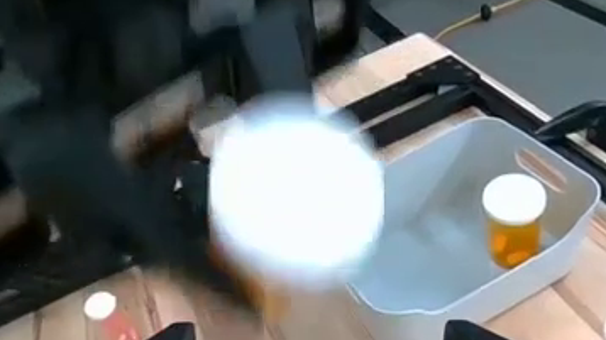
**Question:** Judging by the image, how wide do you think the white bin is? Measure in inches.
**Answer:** 8.0 in

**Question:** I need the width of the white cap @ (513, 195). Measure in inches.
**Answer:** 1.8 in

